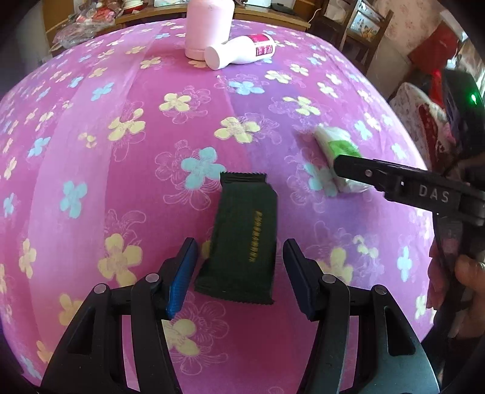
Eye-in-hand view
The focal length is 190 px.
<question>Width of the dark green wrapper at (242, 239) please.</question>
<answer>4.2 cm</answer>
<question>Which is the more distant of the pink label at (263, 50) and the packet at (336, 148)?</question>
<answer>The pink label is deeper.</answer>
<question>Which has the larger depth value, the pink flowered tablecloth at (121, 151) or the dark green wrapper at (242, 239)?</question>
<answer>The pink flowered tablecloth is further.</answer>
